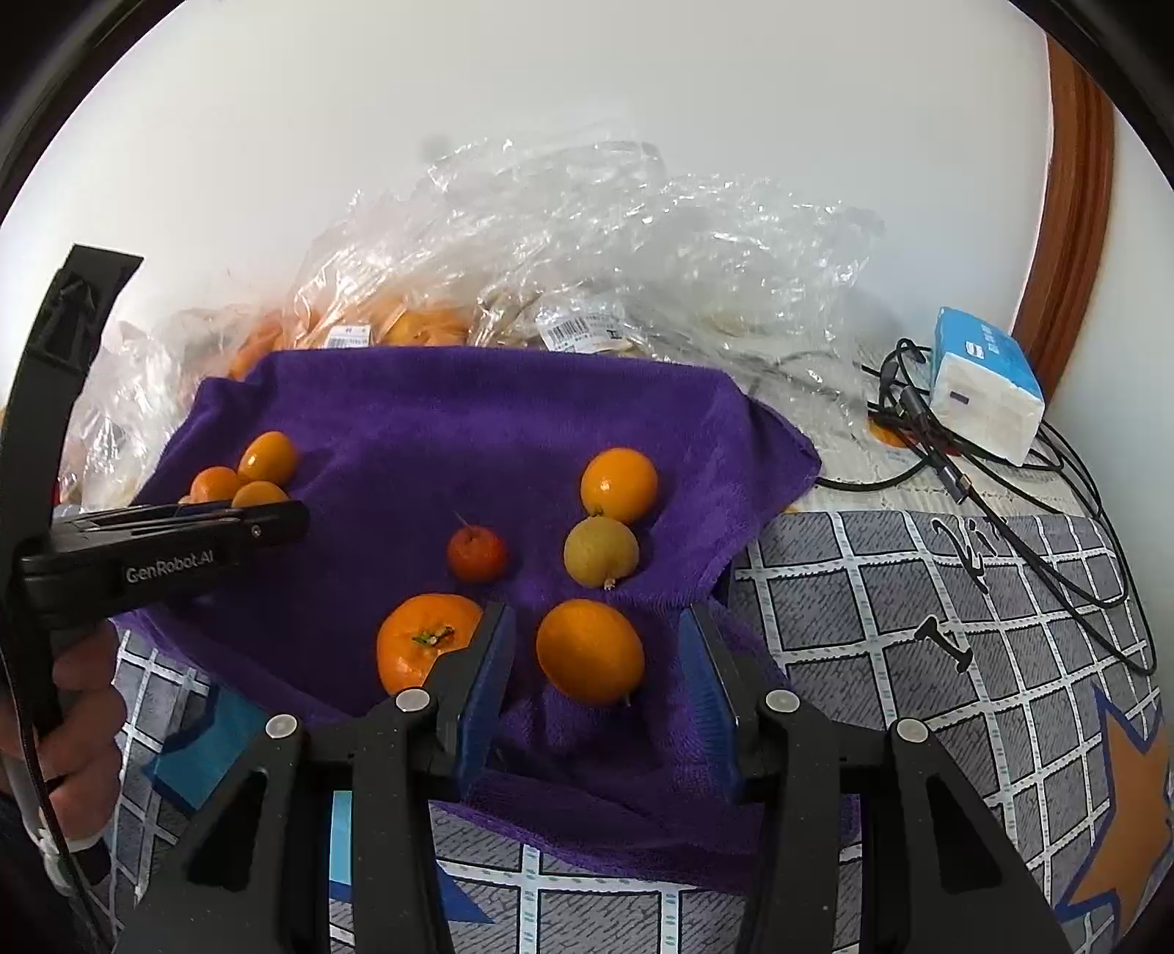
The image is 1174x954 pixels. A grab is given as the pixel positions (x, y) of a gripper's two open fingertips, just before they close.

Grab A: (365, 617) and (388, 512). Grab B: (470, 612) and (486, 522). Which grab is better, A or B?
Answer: B

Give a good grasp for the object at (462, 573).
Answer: [[474, 613], [487, 521]]

